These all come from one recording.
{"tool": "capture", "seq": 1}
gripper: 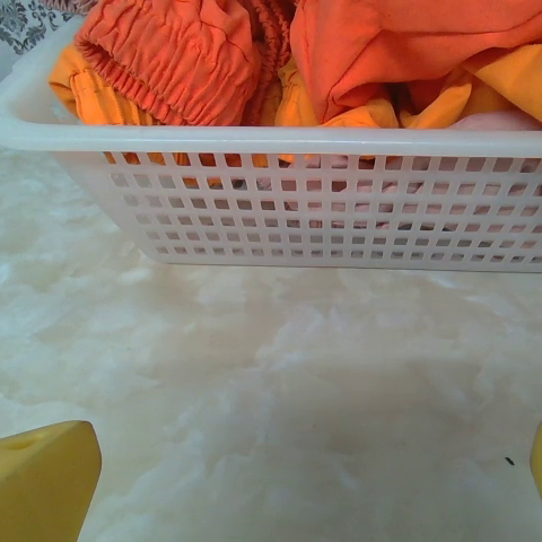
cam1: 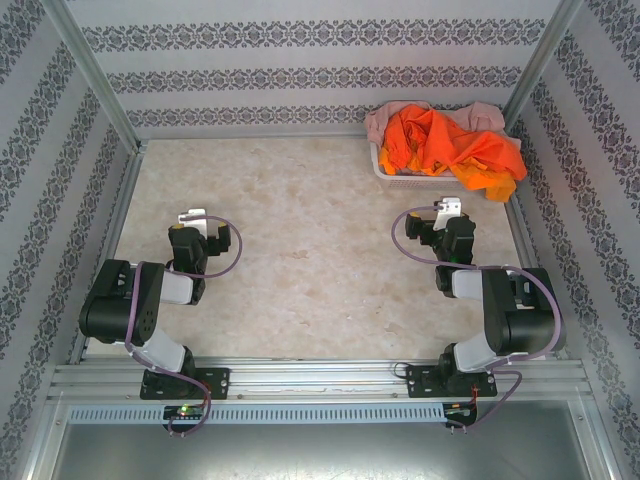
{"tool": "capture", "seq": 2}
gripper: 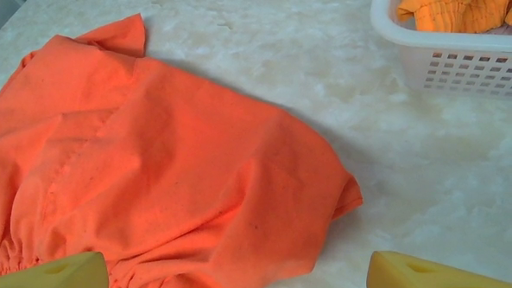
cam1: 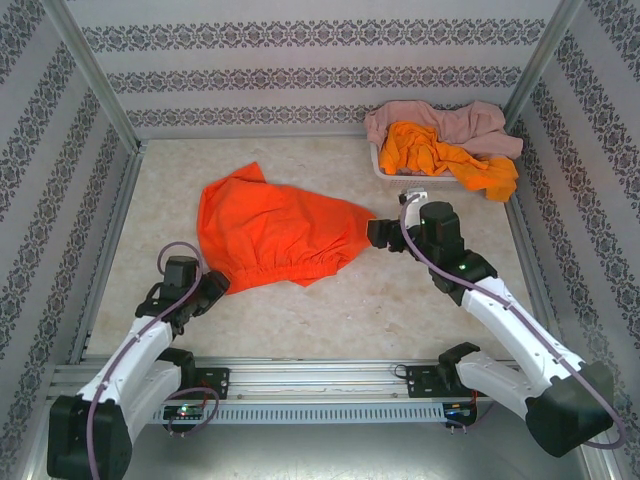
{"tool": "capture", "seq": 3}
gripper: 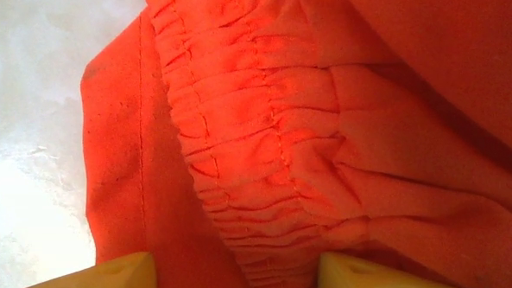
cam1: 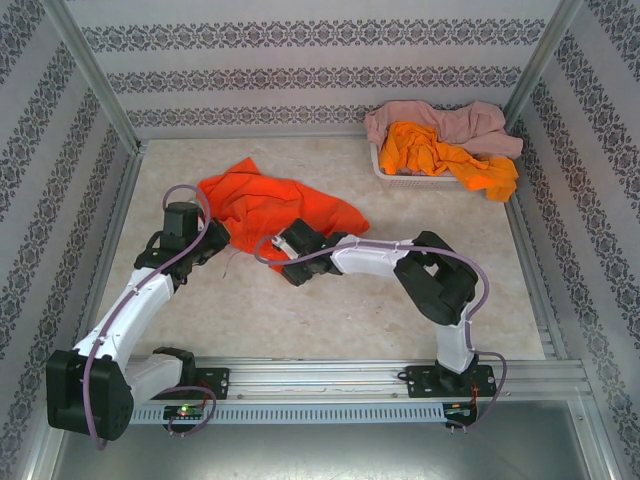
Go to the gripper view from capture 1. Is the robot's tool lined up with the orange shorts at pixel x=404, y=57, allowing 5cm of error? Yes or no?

no

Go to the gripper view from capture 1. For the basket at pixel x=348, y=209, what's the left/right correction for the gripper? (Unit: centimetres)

right by 1.5cm

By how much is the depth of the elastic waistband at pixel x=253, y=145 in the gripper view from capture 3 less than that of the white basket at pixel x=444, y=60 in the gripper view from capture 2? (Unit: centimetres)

18.5cm

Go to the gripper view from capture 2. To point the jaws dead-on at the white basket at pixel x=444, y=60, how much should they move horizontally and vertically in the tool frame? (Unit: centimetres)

right by 16.6cm and up by 1.3cm

